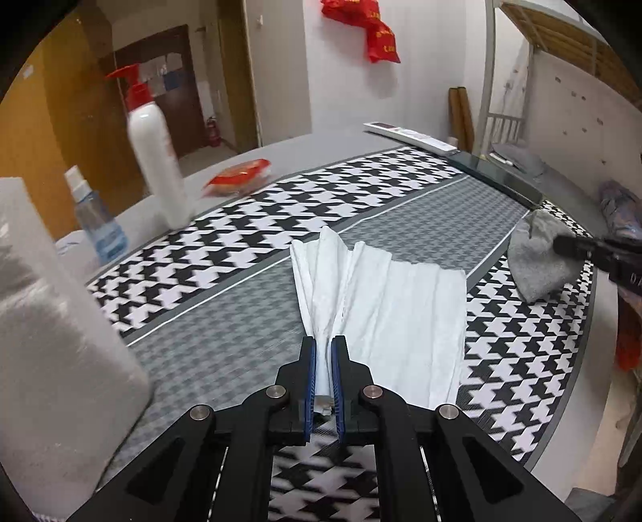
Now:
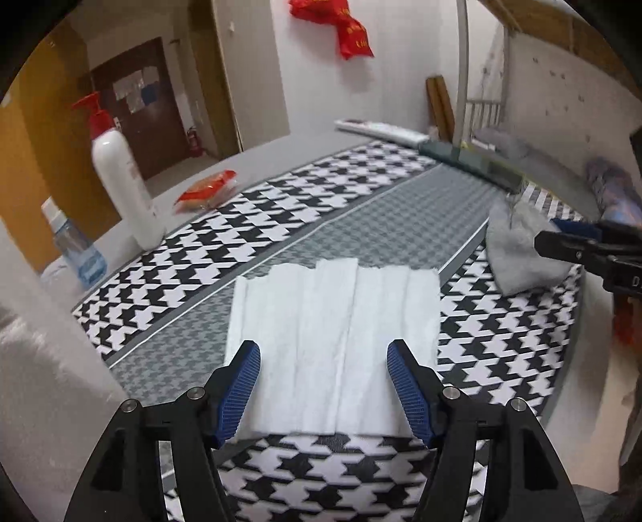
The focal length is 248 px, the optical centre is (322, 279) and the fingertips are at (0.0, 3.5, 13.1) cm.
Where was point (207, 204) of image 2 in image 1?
[240, 190]
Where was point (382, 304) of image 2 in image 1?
[414, 296]
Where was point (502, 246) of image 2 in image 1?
[524, 256]
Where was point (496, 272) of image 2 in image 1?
[517, 281]
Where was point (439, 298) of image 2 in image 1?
[466, 298]
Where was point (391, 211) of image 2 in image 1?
[423, 215]
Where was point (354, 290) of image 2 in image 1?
[386, 280]
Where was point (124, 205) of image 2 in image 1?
[156, 181]
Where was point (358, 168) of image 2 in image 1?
[391, 171]
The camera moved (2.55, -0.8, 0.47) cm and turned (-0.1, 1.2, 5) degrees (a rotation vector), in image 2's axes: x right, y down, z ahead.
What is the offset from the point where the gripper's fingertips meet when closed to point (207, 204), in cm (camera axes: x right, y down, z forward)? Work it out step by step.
Same point in image 1: (240, 190)
Lens distortion: too large to triangulate
Estimated depth ≈ 26.0 cm
Right of the camera ≈ -13.6 cm
Down from the camera ≈ -8.8 cm
Offset = (right, down, depth) - fingertips = (-13.6, -8.8, 26.0) - (0.0, 3.5, 13.1) = (-13.6, -12.3, 12.9) cm
Would the fingertips close on that exact spot? no
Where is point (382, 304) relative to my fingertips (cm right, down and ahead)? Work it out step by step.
Same point in image 1: (414, 296)
Lens distortion: too large to triangulate
Estimated depth ≈ 15.7 cm
Right of the camera = (x - centre x) × depth / focal length = (382 - 322) × 15.7 / 248 = 3.8 cm
Down from the camera = (y - centre y) × depth / focal length = (304 - 279) × 15.7 / 248 = 1.6 cm
Offset = (right, down, depth) - fingertips = (3.8, 1.6, 15.7) - (0.0, 3.5, 13.1) = (3.8, -1.9, 2.6) cm
Would the fingertips close on that exact spot? no
